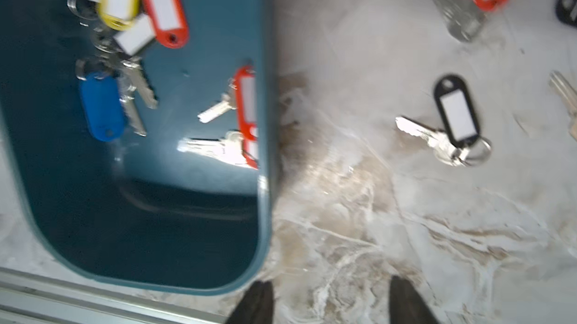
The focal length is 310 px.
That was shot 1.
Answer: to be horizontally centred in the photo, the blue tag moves right.
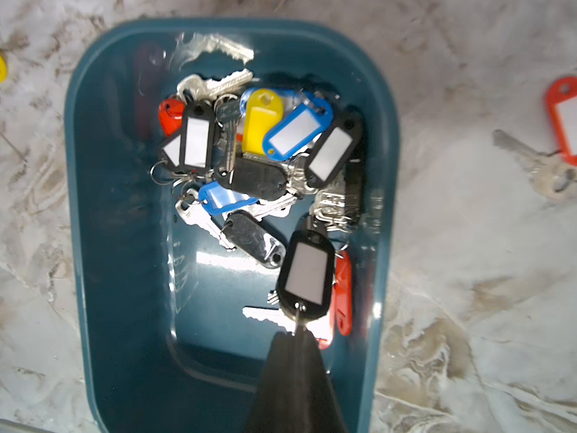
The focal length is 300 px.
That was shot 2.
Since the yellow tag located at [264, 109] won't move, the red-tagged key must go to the left in the image to meet it.
